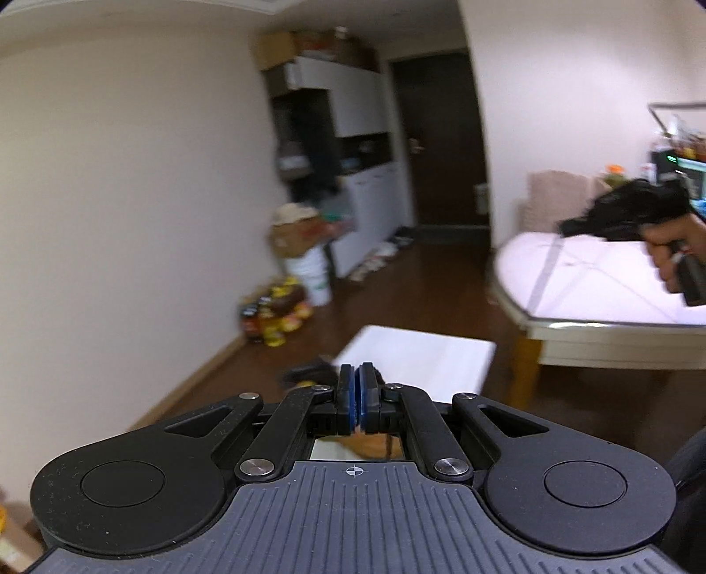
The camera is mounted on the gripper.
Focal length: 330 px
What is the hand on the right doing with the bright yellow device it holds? The device is black, not yellow; the hand is gripping it.
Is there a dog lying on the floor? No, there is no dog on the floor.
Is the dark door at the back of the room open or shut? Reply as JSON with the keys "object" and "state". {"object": "dark door", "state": "shut"}
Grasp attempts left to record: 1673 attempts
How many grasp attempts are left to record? There are 1673 grasp attempts left to record.
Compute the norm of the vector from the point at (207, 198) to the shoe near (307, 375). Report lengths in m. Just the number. 1.75
